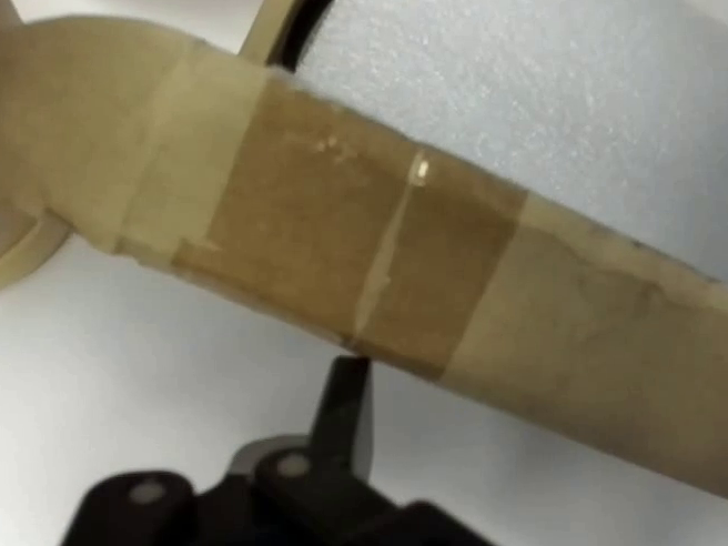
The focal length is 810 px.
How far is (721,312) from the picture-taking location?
14.8 cm

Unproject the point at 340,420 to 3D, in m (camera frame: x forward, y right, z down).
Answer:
(0.131, -0.004, 0.024)

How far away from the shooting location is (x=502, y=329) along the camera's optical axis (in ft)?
0.47

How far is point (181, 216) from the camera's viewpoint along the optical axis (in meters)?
0.14

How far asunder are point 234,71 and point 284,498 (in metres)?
0.07

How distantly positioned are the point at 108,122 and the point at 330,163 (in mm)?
36

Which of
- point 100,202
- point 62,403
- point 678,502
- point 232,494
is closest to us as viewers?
point 232,494

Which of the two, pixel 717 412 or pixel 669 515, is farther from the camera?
pixel 669 515

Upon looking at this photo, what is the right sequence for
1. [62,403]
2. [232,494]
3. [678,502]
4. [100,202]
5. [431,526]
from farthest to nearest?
[678,502] > [62,403] > [100,202] > [232,494] > [431,526]

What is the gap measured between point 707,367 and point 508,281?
0.141 feet

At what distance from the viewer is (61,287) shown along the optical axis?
289 mm

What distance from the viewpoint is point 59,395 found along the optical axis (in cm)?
28.6

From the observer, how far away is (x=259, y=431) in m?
0.30

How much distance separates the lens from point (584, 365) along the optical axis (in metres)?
0.15

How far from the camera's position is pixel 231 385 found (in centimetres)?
29.7

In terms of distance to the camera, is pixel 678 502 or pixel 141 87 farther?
pixel 678 502

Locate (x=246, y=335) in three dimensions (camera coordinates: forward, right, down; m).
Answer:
(0.299, -0.042, 0.023)

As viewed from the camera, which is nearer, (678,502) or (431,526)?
(431,526)

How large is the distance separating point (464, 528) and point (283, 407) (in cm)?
21.1

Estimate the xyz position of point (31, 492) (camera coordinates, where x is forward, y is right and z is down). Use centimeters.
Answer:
(28.2, -11.1, 7.4)

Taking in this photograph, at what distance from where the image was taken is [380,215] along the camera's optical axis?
140mm

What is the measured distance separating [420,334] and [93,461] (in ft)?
0.60

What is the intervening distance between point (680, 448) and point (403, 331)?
5.9cm
